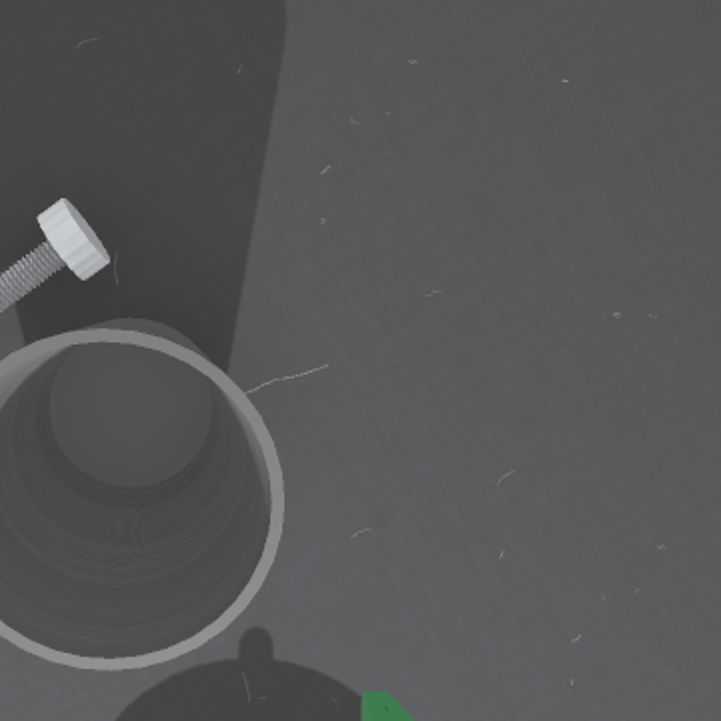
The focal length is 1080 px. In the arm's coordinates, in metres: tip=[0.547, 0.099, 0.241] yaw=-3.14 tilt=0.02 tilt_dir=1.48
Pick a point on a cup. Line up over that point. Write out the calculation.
Cup: pixel (107, 497)
Spot straight below the gripper: (159, 405)
Gap right in the image ~ -0.016 m
Gap up in the image ~ -0.028 m
Image right, in the arm's axes = (cos(yaw), sin(yaw)) = (cos(-3.14), sin(-3.14)) = (-1.000, -0.002)
Image up, in the arm's axes = (-sin(yaw), cos(yaw)) = (0.002, -1.000)
Move = gap right * image right + gap up * image up = -0.016 * (-1.000, -0.002) + (-0.028) * (0.002, -1.000) = (0.016, 0.028) m
New position = tip + move = (0.547, 0.099) + (0.016, 0.028) = (0.563, 0.127) m
Length of the move = sqrt(0.016**2 + 0.028**2) = 0.032 m
Lined up before moving (within 0.02 m)? 0.032 >= 0.02, so no
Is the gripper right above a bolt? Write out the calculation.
Bolt: pixel (35, 267)
Spot straight below the gripper: (159, 405)
Gap right in the image ~ -0.037 m
Gap up in the image ~ 0.045 m
Image right, in the arm's axes = (cos(yaw), sin(yaw)) = (cos(-3.14), sin(-3.14)) = (-1.000, -0.002)
Image up, in the arm's axes = (-sin(yaw), cos(yaw)) = (0.002, -1.000)
Move = gap right * image right + gap up * image up = -0.037 * (-1.000, -0.002) + 0.045 * (0.002, -1.000) = (0.037, -0.045) m
New position = tip + move = (0.547, 0.099) + (0.037, -0.045) = (0.584, 0.054) m
Length of the move = sqrt(0.037**2 + (-0.045)**2) = 0.058 m
Lined up (within 0.02 m)? 0.058 >= 0.02, so no
